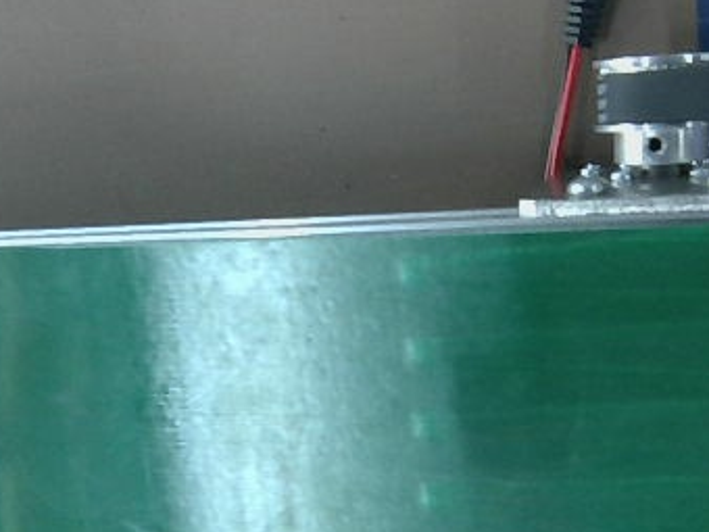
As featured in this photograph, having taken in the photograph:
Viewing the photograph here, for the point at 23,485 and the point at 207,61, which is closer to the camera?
the point at 23,485

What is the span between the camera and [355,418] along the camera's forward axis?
0.191 m

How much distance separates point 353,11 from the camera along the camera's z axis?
0.248 meters

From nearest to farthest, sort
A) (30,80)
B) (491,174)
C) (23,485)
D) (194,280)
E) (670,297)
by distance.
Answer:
(670,297) < (194,280) < (23,485) < (491,174) < (30,80)

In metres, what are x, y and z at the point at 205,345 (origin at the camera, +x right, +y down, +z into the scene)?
(-0.030, 0.016, 0.199)

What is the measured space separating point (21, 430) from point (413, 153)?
4.53 inches

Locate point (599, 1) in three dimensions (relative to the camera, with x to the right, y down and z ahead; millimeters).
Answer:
(56, -61, 223)

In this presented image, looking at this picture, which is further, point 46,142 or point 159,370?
point 46,142

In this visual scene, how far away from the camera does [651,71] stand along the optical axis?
185mm

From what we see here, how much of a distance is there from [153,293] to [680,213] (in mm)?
105

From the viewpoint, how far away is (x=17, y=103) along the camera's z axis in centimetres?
28.1

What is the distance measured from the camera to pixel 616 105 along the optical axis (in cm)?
19.0

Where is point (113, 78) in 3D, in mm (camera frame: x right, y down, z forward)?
(-65, -51, 271)

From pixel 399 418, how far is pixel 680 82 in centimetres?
8.4

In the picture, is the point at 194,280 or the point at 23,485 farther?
the point at 23,485

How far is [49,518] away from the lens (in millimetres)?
218

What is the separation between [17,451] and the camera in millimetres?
218

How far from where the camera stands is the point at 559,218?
0.172m

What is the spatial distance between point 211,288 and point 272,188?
7.1cm

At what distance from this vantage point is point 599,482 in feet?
0.585

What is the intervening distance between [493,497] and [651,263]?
2.17 inches

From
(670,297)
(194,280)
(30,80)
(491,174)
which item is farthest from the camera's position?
(30,80)
